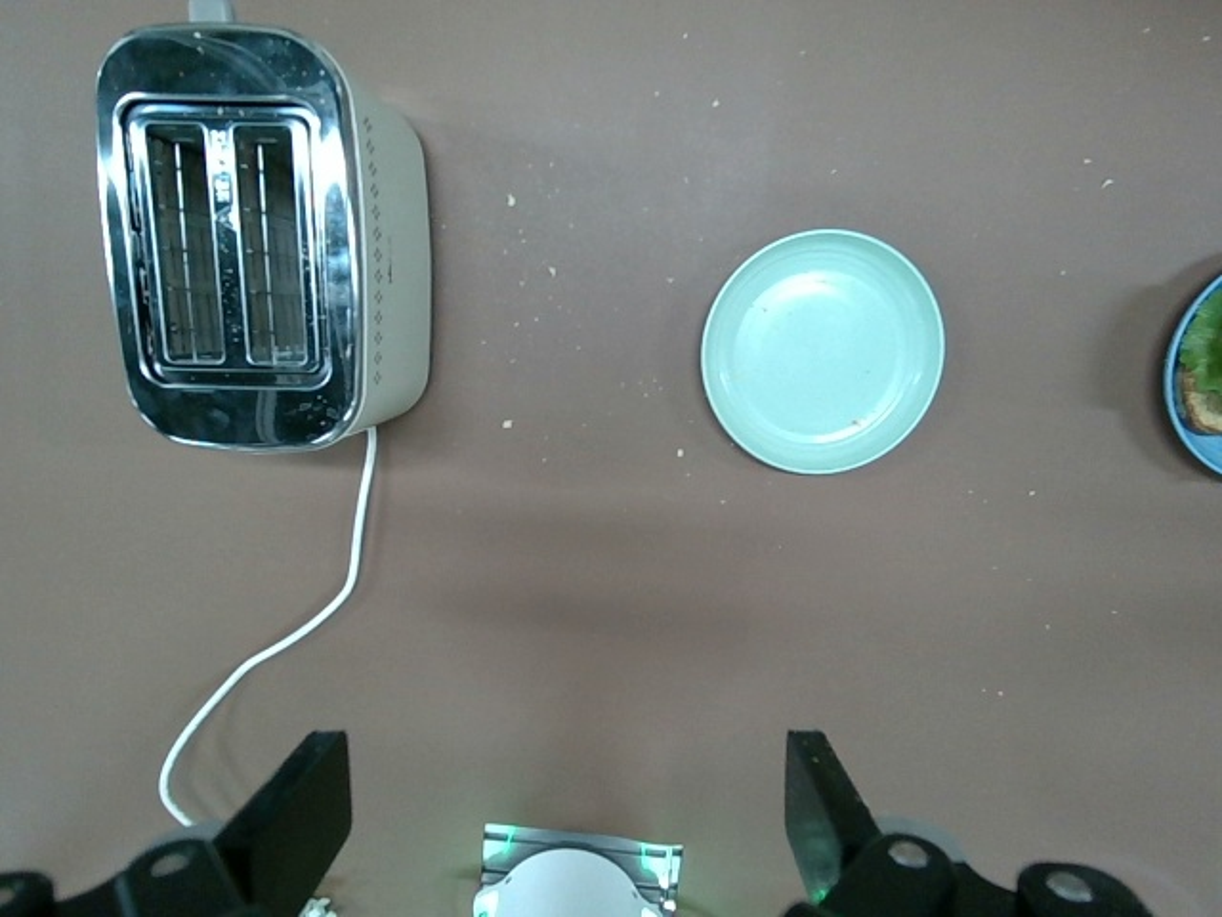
Looking at the plate seen at x=825, y=342 and the toaster, the one further back is the plate.
The span of the plate seen at x=825, y=342 from edge to edge is 0.197 m.
